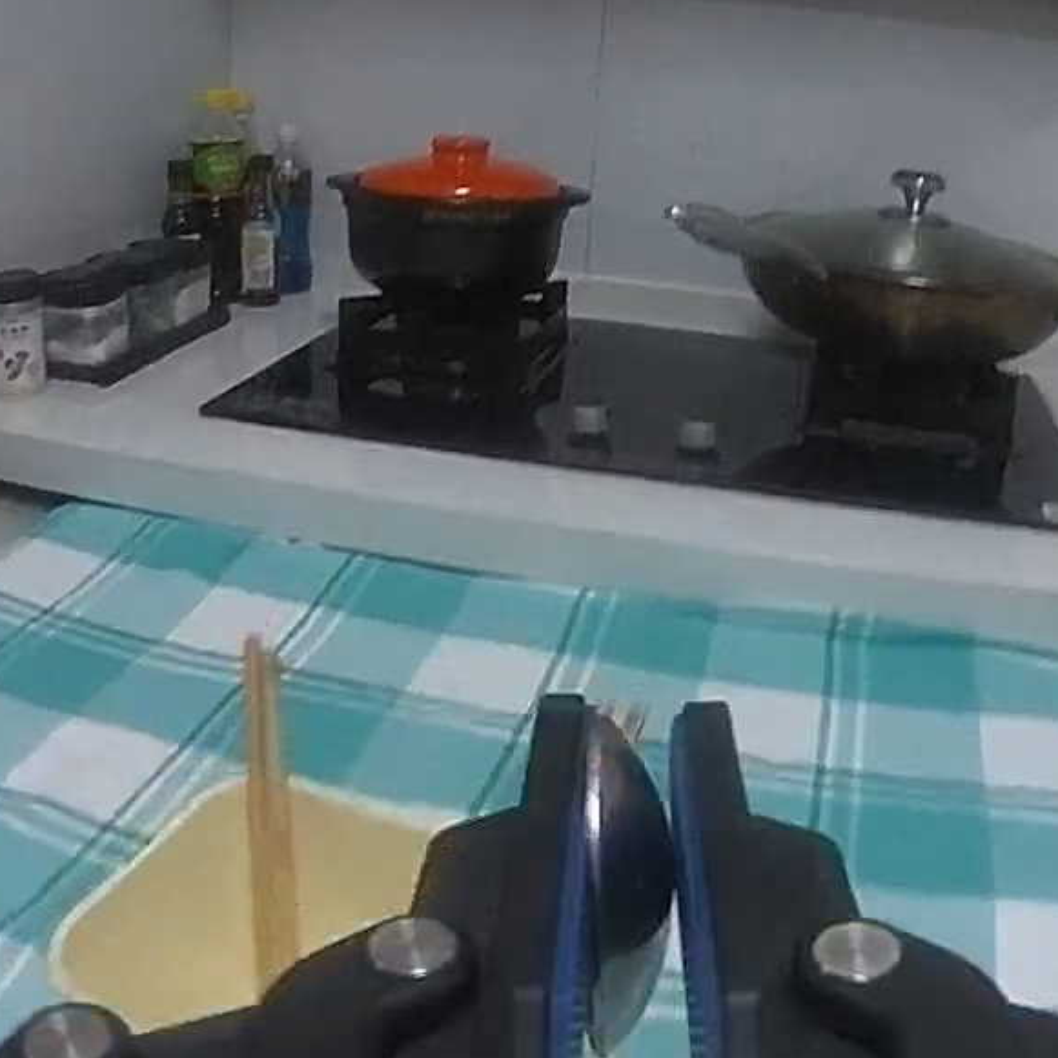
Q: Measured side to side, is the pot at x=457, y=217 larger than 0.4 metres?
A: no
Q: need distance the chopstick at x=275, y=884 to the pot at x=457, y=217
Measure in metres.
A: 0.685 metres
